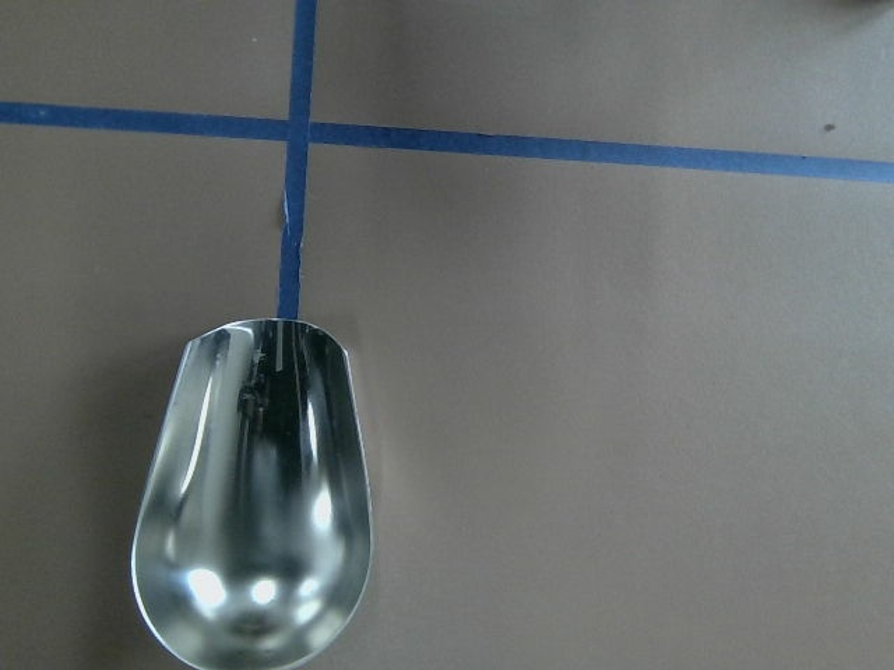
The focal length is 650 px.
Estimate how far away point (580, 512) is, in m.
0.316
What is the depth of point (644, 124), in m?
0.318
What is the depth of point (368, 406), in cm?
31.1
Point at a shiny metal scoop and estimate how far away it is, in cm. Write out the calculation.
Pixel: (253, 543)
Edge pixels: (145, 494), (368, 494)
Span in the image = 368 - 145 = 223 px
Real span ≈ 9.4 cm
Distance from the camera = focal length × real span / span in the image = 650 × 9.4 / 223 = 27.4 cm
